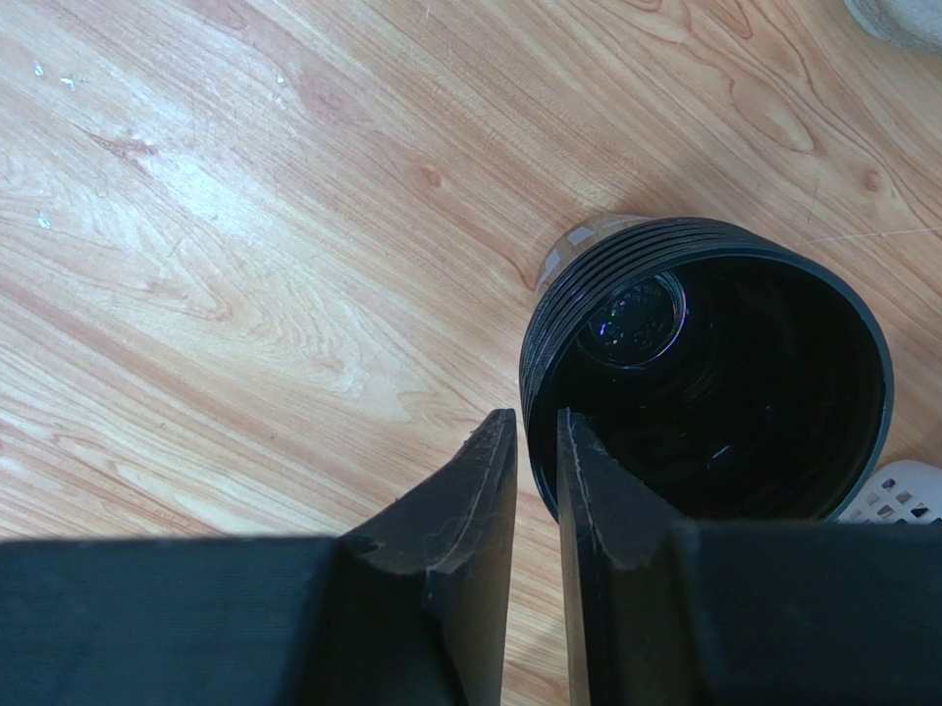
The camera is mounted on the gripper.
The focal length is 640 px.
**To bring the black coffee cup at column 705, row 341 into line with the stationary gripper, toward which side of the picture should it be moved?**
left

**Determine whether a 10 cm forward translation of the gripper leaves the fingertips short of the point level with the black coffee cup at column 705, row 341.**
No

